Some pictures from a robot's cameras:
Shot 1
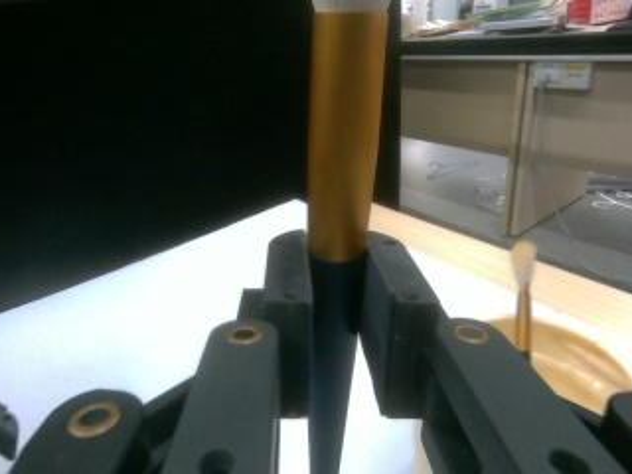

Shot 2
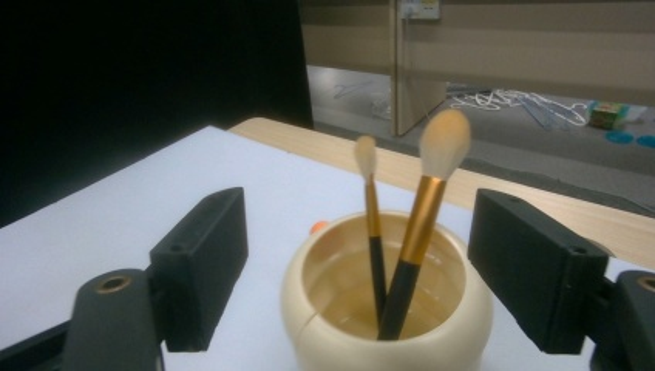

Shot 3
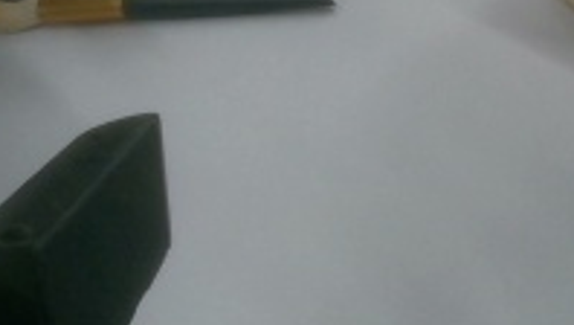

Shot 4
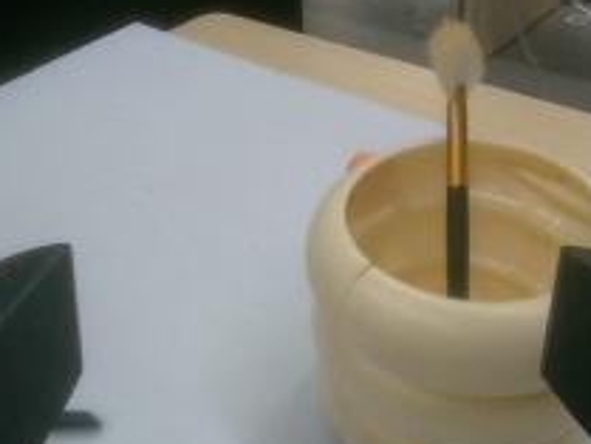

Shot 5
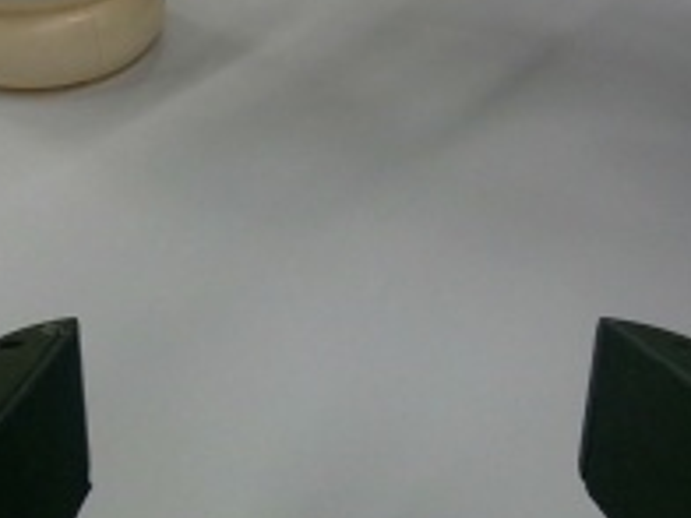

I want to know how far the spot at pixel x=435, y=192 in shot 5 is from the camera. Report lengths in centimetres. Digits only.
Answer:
28.7
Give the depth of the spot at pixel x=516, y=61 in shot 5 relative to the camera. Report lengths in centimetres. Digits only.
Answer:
36.1
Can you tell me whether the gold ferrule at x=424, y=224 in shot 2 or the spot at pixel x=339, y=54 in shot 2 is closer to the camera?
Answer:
gold ferrule at x=424, y=224 in shot 2
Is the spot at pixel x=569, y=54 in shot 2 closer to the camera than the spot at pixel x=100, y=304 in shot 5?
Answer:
no
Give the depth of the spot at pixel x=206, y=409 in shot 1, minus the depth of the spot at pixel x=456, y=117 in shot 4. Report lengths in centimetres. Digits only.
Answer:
-16.0
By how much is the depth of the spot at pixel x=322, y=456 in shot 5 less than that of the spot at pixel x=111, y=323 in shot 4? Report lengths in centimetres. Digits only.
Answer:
10.3
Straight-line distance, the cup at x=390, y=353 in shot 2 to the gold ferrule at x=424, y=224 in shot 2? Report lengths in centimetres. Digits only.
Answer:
6.3
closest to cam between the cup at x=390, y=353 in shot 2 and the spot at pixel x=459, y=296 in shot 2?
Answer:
cup at x=390, y=353 in shot 2
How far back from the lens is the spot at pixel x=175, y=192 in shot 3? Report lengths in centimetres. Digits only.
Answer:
23.9
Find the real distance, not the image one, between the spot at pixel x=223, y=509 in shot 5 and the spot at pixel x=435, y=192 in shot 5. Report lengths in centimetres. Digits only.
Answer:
14.7
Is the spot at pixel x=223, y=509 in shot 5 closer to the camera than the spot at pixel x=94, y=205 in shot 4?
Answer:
yes
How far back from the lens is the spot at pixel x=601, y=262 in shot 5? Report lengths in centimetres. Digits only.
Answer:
27.1
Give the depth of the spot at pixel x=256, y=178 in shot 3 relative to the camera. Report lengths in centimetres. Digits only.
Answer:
23.6
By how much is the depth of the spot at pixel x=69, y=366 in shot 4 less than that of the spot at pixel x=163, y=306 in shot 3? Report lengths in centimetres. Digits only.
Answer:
12.1
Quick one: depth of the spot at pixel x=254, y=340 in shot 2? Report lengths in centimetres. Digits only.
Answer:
25.1
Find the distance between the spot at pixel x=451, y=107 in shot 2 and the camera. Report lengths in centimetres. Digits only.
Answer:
200.6
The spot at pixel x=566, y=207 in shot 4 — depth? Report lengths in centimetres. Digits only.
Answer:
21.6
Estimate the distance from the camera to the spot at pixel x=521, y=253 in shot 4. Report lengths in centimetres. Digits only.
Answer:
24.2
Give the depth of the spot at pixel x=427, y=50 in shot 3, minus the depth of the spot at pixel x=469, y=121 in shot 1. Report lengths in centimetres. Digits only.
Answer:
-147.2
